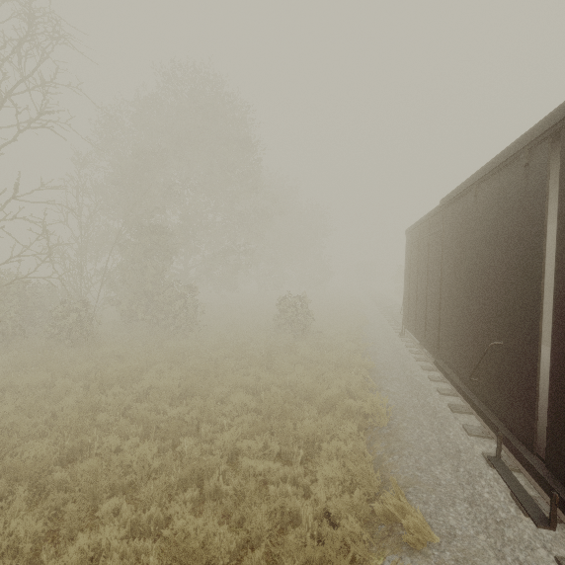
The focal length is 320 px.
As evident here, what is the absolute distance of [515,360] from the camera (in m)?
3.82

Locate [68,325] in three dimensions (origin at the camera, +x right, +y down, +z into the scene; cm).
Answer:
(-892, 178, 1340)

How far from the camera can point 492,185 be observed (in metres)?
4.57

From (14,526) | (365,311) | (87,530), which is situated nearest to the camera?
(14,526)

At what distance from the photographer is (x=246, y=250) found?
76.4 feet

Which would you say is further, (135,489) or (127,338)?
(127,338)

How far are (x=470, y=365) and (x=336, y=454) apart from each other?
323 centimetres

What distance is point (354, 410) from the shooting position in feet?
25.7

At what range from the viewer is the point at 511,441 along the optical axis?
367cm

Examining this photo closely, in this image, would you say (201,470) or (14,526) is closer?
(14,526)

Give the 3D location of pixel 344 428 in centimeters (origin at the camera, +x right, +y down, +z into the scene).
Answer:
(139, 326, 715)

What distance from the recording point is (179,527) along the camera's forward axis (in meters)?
4.22

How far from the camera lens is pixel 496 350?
14.2ft

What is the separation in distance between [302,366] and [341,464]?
5.47 metres

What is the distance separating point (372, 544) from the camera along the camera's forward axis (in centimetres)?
431

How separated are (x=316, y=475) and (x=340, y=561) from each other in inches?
63.8

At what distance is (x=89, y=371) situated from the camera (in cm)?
1013

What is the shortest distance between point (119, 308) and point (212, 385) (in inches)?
403

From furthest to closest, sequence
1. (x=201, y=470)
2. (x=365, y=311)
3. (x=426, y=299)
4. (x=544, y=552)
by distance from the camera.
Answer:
(x=365, y=311) → (x=426, y=299) → (x=201, y=470) → (x=544, y=552)

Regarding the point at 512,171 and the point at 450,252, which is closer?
the point at 512,171

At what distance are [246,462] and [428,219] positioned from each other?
289 inches

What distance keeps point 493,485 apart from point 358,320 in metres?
14.6
